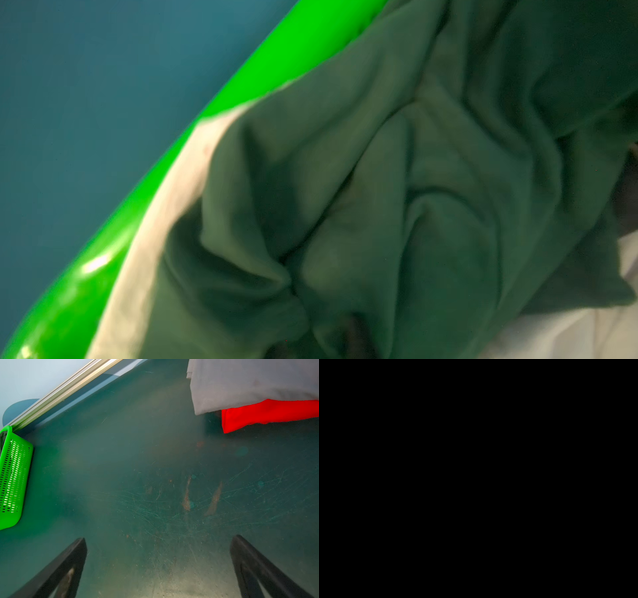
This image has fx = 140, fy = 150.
Question: What is the grey t-shirt at (269, 373)'s position relative to the fingertips, in the tool frame (centimeters)? Positive means right and down and forward.
Answer: 14.4, -10.1, 14.0

